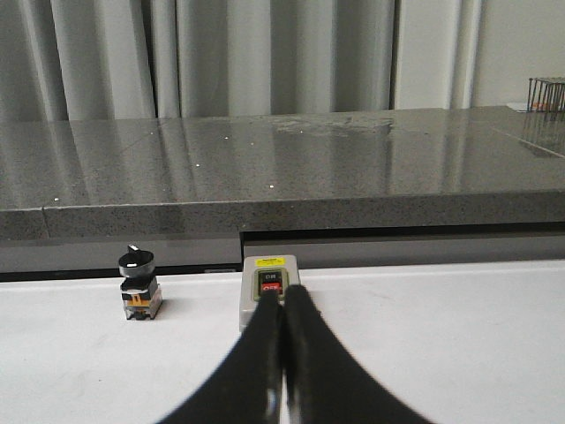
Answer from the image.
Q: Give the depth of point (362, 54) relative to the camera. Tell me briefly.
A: Point (362, 54) lies at roughly 43.1 inches from the camera.
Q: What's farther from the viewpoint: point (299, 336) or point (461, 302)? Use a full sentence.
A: In terms of distance to the camera, between point (299, 336) and point (461, 302) the larger belongs to point (461, 302).
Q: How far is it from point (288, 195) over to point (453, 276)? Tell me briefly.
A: distance from point (288, 195) to point (453, 276) is roughly 8.7 inches
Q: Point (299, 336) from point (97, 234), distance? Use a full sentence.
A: The actual distance between point (299, 336) and point (97, 234) is close to 19.2 inches.
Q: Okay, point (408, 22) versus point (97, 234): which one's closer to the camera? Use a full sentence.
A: Measured from the camera, the closer of point (408, 22) and point (97, 234) is point (97, 234).
